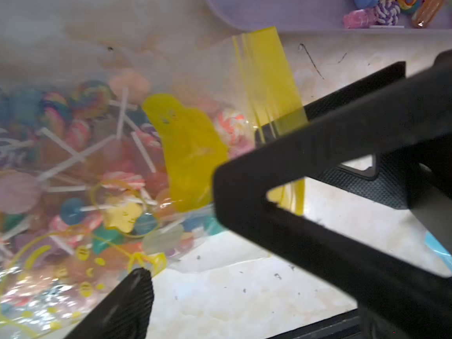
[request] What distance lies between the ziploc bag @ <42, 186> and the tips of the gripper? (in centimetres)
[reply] Roughly 13.7 cm
